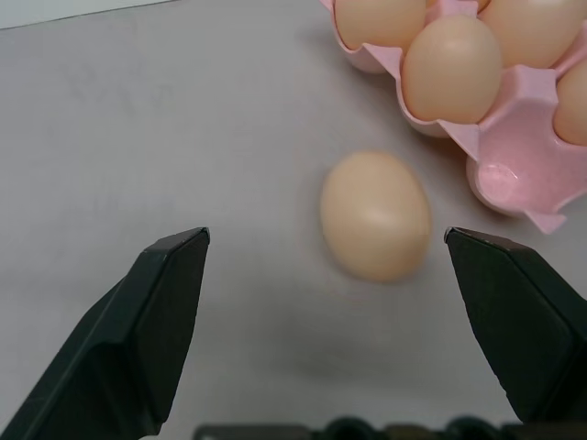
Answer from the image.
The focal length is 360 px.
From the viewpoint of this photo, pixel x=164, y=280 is 7.1 cm away.
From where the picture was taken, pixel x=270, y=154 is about 16.5 cm away.
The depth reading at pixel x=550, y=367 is 6.4 cm.
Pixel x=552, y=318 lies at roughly 6.3 cm from the camera.
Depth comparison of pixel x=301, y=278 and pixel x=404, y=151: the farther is pixel x=404, y=151.
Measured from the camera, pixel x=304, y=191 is 15.8 cm away.
